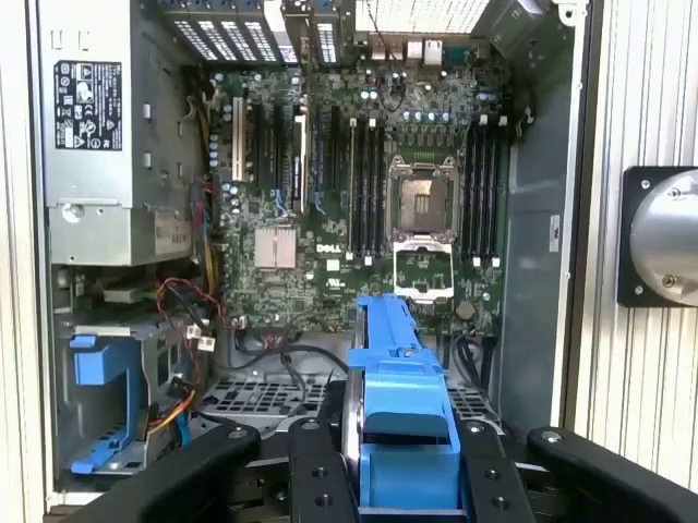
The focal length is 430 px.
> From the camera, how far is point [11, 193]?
0.327 metres or so.
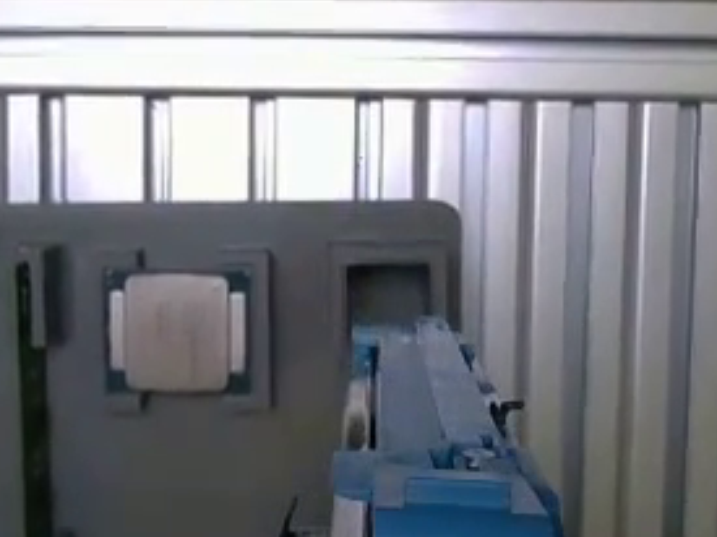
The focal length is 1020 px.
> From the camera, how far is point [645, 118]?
0.384 metres or so.
